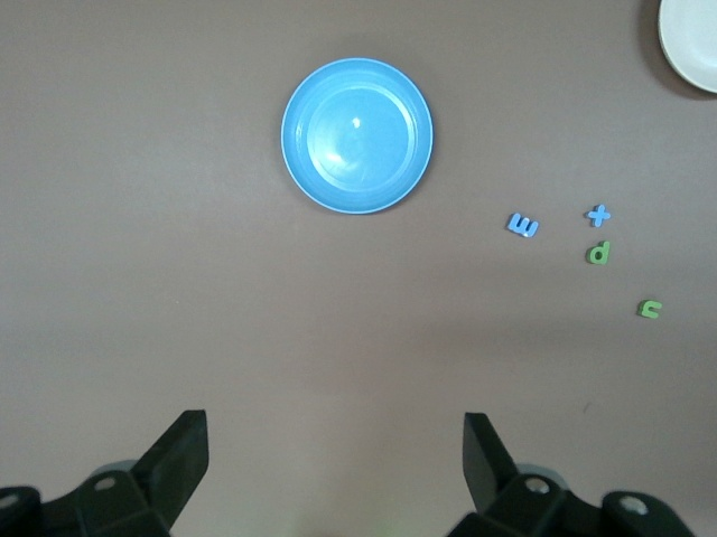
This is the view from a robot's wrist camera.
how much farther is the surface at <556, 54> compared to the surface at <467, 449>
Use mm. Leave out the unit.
428
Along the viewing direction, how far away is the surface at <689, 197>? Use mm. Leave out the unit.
591
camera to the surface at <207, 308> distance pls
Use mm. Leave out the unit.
633
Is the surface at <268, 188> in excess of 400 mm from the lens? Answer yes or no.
Yes.
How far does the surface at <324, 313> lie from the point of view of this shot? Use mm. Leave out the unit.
629
